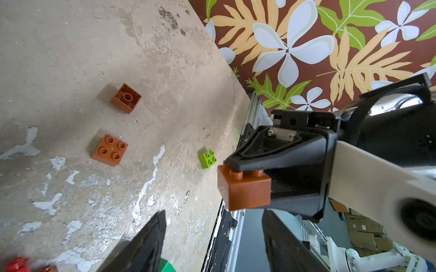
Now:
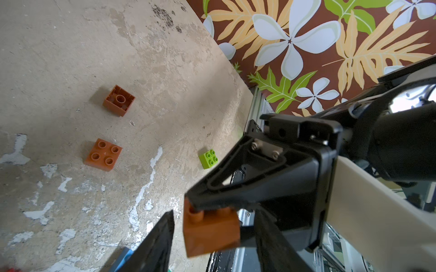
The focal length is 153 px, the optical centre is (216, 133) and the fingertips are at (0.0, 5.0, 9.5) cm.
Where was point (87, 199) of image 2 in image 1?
[93, 192]
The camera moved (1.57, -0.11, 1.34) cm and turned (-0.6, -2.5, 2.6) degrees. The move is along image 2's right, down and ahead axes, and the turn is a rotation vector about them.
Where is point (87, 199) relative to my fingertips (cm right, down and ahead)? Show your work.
In image 1: (93, 192)
Lens distortion: small
With the camera's turn undone = (93, 192) rotated by (0.6, 2.5, -2.6) degrees = (107, 193)
Disparity in x = 107 − 87 = 20 px
Pixels from centre = 107 − 216 = -109 px
Depth = (focal length × move right − pixels from centre × move ahead) ÷ disparity = (153 × 1.57 − (-109) × 1.34) ÷ 20 = (240.21 − (-146.06)) ÷ 20 = 386.27 ÷ 20 = 19.3 cm
Right of the camera ≈ -16.3 cm
Down from the camera ≈ 7.8 cm
From the fingertips = (right, down, depth) − fingertips = (-16.3, 7.8, 19.3) − (0.0, 5.0, 9.5) = (-16.3, 2.8, 9.8) cm
Would the fingertips close on that exact spot? no
